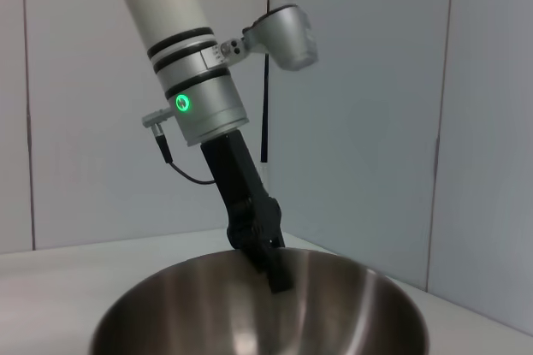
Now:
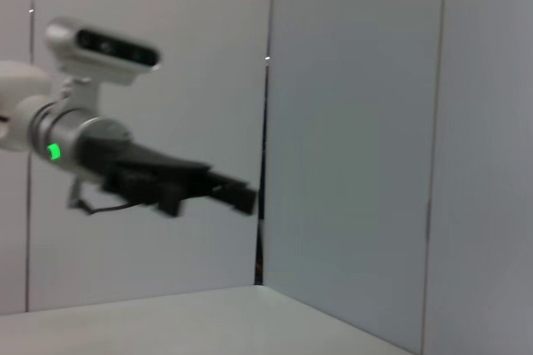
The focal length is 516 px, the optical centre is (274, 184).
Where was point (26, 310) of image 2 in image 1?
[34, 248]
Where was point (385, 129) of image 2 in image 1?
[394, 64]
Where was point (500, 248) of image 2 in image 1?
[508, 184]
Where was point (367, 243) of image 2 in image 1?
[372, 181]
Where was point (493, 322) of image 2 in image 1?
[498, 257]
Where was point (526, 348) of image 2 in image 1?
[531, 281]
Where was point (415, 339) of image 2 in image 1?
[418, 274]
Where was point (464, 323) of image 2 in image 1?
[468, 258]
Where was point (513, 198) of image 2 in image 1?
[525, 132]
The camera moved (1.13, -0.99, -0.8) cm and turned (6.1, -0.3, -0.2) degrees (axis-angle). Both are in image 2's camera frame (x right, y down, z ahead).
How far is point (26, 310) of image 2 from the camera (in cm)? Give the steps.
Same point in image 1: (34, 248)
Lens distortion: small
Corrected for the turn = (34, 248) rotated by (-6.1, 0.3, 0.2) degrees = (32, 304)
Parallax in x = 32 − 26 = 6 px, too small to triangulate
Depth by eye ≈ 80.2 cm
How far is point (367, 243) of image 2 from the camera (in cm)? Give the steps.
Same point in image 1: (372, 181)
Lens distortion: small
Corrected for the turn = (372, 181) rotated by (-6.1, 0.3, 0.2) degrees = (375, 236)
Parallax in x = 375 − 367 = 8 px, too small to triangulate
Depth by eye ≈ 75.7 cm
